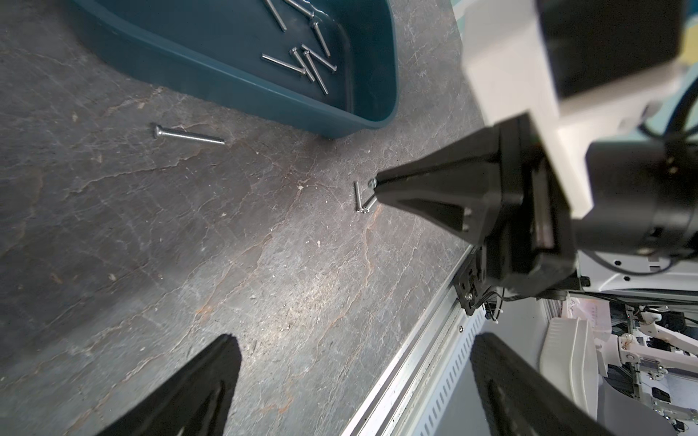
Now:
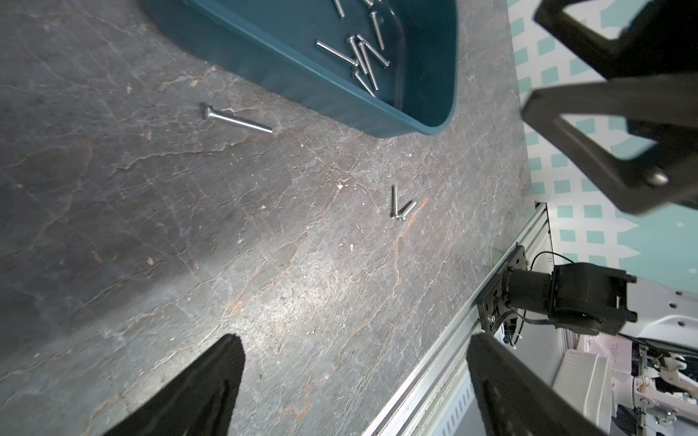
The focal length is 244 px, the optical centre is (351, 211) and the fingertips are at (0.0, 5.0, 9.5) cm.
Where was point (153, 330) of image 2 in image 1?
[121, 343]
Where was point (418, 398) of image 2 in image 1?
[404, 380]
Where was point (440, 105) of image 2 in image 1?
[387, 102]
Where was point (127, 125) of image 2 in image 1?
[75, 151]
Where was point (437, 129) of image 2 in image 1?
[382, 123]
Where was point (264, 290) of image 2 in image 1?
[232, 293]
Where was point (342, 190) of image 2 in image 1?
[303, 191]
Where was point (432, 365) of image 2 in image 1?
[414, 347]
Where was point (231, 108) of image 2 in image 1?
[181, 125]
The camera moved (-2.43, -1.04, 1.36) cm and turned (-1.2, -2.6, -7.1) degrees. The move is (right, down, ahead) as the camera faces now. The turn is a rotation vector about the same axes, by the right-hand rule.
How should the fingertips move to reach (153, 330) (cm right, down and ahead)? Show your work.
Same point in image 1: (121, 343)
Lens distortion: small
Without the rotation = (121, 343) rotated by (1.2, 2.6, 7.1) degrees = (130, 304)
Disparity in y = 304 - 330 = -26 px
Pixels from centre = 304 - 211 = 93 px
Depth = (focal length · move down - pixels from centre · move ahead) / disparity = (244 · (-1.04) - 93 · 1.36) / (-26) = (-253.76 - 126.48) / (-26) = -380.24 / (-26) = 14.6 cm
Right of the camera ≈ -11.9 cm
Down from the camera ≈ 6.7 cm
From the fingertips = (right, down, depth) - fingertips = (-11.9, 6.7, 14.6) - (0.0, 5.0, 9.5) = (-11.9, 1.7, 5.1) cm
Between the fingers? no
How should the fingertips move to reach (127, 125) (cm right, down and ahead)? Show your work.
Same point in image 1: (75, 151)
Lens distortion: small
Without the rotation = (75, 151) rotated by (1.2, 2.6, 7.1) degrees = (107, 117)
Disparity in x = 107 - 127 = -20 px
Pixels from centre = 107 - 351 = -244 px
Depth = (focal length · move right - pixels from centre · move ahead) / disparity = (244 · (-2.43) - (-244) · 1.36) / (-20) = (-592.92 - (-331.84)) / (-20) = -261.08 / (-20) = 13.1 cm
Right of the camera ≈ -12.1 cm
Down from the camera ≈ -4.3 cm
From the fingertips = (right, down, depth) - fingertips = (-12.1, -4.3, 13.1) - (0.0, 5.0, 9.5) = (-12.1, -9.3, 3.6) cm
Between the fingers? no
